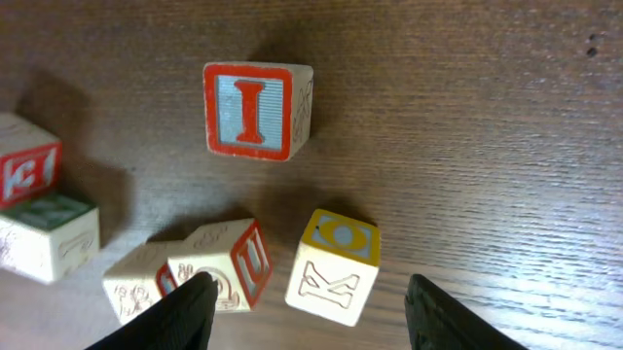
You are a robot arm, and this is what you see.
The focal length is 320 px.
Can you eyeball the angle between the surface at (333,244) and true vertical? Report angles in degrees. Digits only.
0
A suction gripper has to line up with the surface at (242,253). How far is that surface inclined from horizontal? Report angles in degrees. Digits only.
89
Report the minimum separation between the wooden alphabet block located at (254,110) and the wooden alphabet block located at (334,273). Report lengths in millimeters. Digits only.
30
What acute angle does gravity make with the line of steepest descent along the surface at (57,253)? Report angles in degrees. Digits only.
0
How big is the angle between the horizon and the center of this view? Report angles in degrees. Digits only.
67
